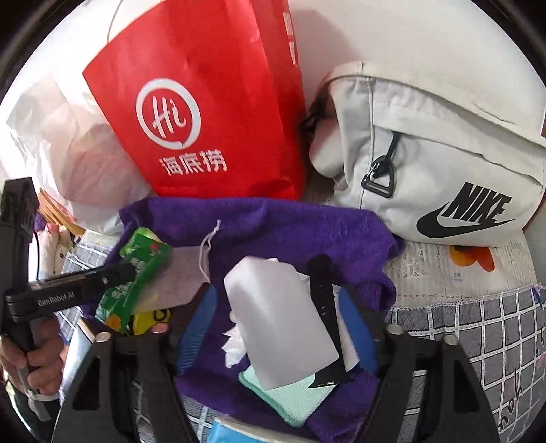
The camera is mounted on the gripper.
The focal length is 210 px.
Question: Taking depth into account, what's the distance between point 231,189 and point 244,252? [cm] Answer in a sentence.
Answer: A string stretched from point 231,189 to point 244,252 would measure 7.4 centimetres.

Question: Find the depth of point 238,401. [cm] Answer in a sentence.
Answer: From where the picture was taken, point 238,401 is about 12.2 centimetres away.

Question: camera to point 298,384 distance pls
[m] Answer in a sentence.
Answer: Seen from the camera, point 298,384 lies at a depth of 0.118 metres.

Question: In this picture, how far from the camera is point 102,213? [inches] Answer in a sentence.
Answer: The distance from the camera to point 102,213 is 9.9 inches.

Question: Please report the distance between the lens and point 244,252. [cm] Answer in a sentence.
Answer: The depth of point 244,252 is 23.3 centimetres.

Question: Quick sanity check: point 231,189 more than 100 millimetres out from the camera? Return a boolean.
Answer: True

